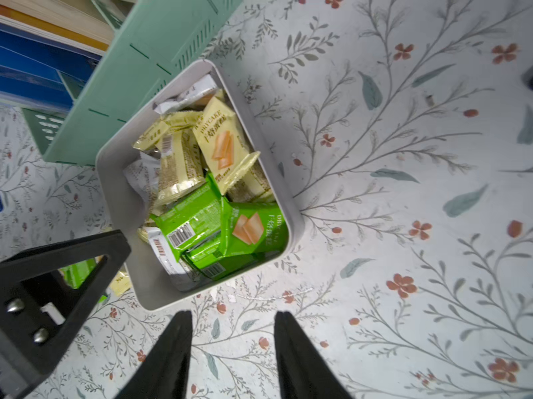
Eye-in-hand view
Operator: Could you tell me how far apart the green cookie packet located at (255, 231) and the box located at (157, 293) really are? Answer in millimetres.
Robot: 138
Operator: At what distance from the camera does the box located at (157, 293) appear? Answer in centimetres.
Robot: 25
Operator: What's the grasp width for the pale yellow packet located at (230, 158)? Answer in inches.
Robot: 2
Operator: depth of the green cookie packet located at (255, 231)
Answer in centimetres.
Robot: 20
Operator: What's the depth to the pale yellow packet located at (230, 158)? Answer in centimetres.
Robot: 19
